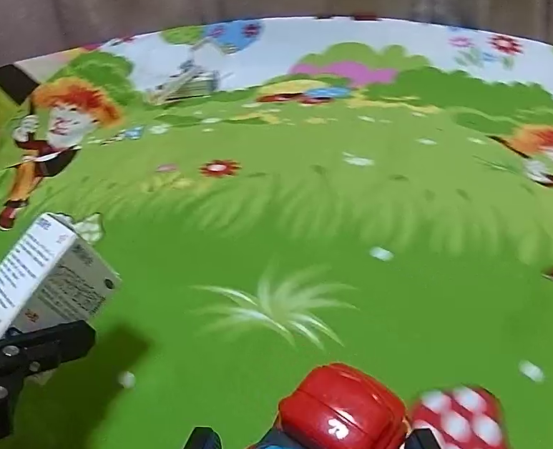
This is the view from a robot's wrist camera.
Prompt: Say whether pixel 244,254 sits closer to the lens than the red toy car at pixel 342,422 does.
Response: no

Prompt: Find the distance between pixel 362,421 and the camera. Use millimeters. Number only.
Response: 97

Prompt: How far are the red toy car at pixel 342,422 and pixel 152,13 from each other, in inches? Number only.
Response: 30

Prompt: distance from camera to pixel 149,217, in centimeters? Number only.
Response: 36

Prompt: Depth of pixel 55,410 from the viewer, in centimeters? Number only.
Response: 22

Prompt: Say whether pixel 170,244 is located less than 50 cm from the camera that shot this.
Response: yes

